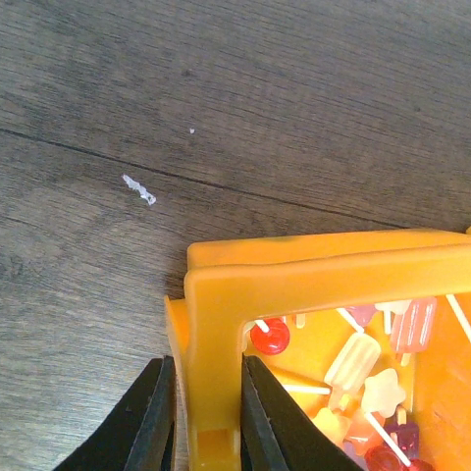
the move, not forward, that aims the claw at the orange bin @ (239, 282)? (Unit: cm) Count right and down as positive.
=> (+0.6, -3.3)
